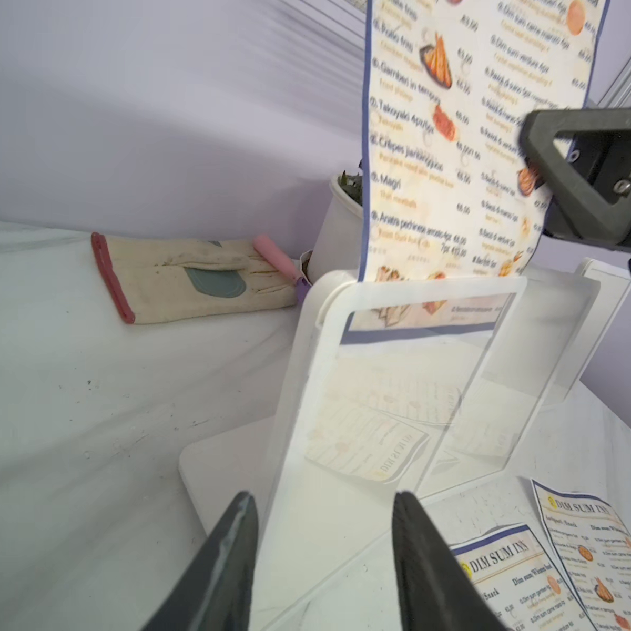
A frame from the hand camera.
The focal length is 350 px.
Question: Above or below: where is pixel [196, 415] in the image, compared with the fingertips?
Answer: above

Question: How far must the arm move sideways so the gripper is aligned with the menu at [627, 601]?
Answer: 0.29 meters right

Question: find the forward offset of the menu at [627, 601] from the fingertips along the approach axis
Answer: 0.12 meters

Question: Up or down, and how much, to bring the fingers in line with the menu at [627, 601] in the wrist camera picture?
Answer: 0.30 meters down

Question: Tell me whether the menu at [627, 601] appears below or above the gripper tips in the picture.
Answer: below

